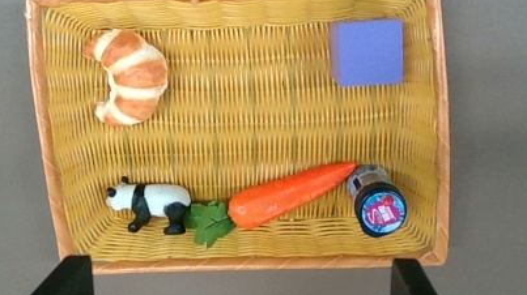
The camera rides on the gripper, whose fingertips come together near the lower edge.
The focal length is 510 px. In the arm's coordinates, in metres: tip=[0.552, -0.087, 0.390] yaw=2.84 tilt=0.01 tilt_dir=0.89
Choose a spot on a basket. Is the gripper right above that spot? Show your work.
Basket: at (253, 111)
Going straight down, the gripper lands at: (266, 118)
Error right in the picture ≈ -0.014 m
Error up in the picture ≈ 0.008 m
Picture right, in the arm's axes = (cos(yaw), sin(yaw)) = (cos(2.84), sin(2.84)) = (-0.955, 0.297)
Picture up, in the arm's axes = (-sin(yaw), cos(yaw)) = (-0.297, -0.955)
Move = error right × picture right + error up × picture up = -0.014 × (-0.955, 0.297) + 0.008 × (-0.297, -0.955) = (0.011, -0.012) m
New position = tip + move = (0.552, -0.087) + (0.011, -0.012) = (0.563, -0.099) m
Length of the move = √(0.011² + (-0.012)²) = 0.016 m
Lined up (within 0.02 m)? 0.016 < 0.02, so yes
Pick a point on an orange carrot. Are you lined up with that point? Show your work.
Orange carrot: at (256, 205)
Going straight down, the gripper lands at: (266, 118)
Error right in the picture ≈ -0.011 m
Error up in the picture ≈ -0.087 m
Picture right, in the arm's axes = (cos(yaw), sin(yaw)) = (cos(2.84), sin(2.84)) = (-0.955, 0.297)
Picture up, in the arm's axes = (-sin(yaw), cos(yaw)) = (-0.297, -0.955)
Move = error right × picture right + error up × picture up = -0.011 × (-0.955, 0.297) + (-0.087) × (-0.297, -0.955) = (0.036, 0.080) m
New position = tip + move = (0.552, -0.087) + (0.036, 0.080) = (0.588, -0.007) m
Length of the move = √(0.036² + 0.080²) = 0.088 m
Lined up (within 0.02 m)? 0.088 ≥ 0.02, so no
